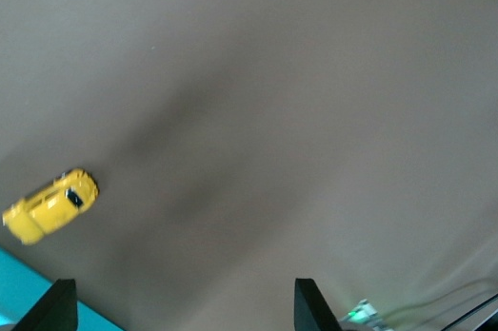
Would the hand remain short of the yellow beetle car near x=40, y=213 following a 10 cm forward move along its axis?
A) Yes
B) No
A)
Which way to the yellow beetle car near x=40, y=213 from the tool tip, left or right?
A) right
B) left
B)
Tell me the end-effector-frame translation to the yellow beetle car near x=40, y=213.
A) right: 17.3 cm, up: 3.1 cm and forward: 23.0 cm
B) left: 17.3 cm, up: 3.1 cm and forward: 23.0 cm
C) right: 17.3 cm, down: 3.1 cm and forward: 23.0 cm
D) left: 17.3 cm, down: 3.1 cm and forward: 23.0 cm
D)
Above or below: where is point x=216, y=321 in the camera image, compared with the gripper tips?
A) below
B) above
A)
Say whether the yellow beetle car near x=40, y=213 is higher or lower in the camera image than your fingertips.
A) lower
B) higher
B)
